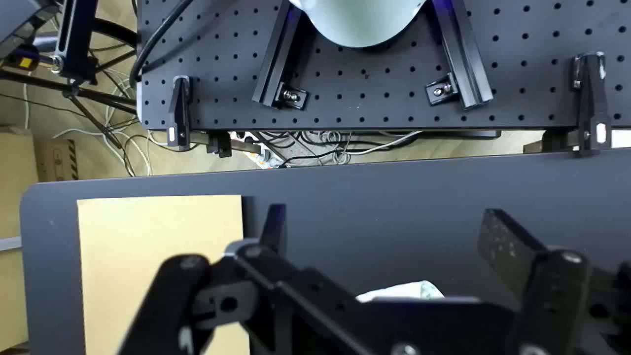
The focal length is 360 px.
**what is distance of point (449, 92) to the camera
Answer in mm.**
Estimated at 442mm.

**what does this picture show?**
A wrist-camera style view past a black gripper onto a dark table with a pale yellow flat rectangle, next to a perforated black surface with brackets.

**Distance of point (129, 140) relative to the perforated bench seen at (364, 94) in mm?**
That's roughly 1764mm.

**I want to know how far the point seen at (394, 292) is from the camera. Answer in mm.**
Depth: 455mm.

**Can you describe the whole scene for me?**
A dark table sits below a dark board full of small holes, with black brackets and a white rounded object on the board. A pale yellow rectangular sheet or panel lies on the table, and a small white item is partly hidden behind the black gripper in the foreground. Cables and cardboard-coloured boxes are visible on the floor around the tables.

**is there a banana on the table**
No, no banana in view.

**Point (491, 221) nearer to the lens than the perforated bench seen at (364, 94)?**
yes

